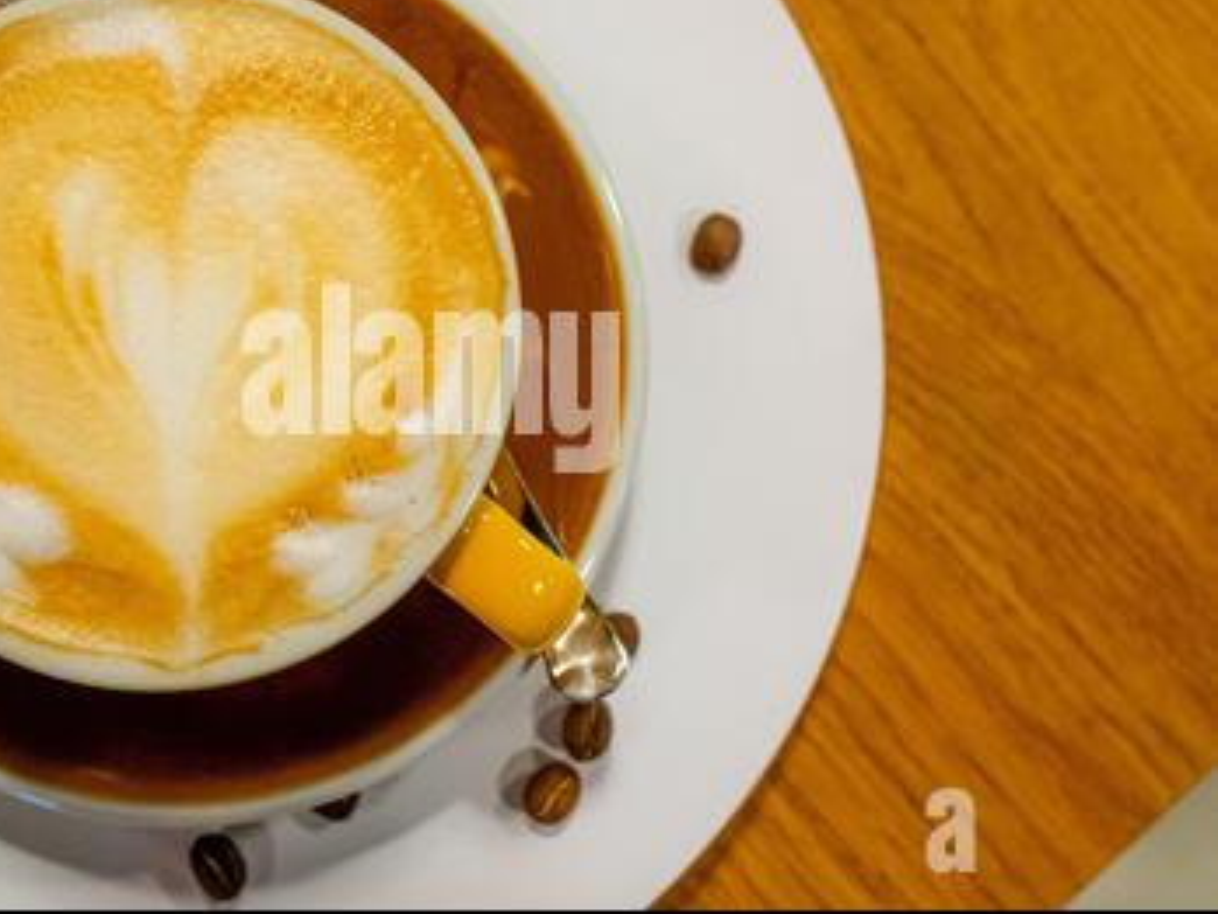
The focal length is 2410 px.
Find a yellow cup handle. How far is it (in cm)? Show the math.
Location: (509, 579)
Edge pixels: (460, 530), (561, 632)
Size in pixels = √((561 - 460)² + (632 - 530)²) = 144 px
Physical size ≈ 2.2 cm
Distance = focal length · physical size / size in pixels = 2410 · 2.2 / 144 = 36.8 cm
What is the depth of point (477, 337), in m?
0.371
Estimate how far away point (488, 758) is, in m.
0.422
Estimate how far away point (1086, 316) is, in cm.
45.7
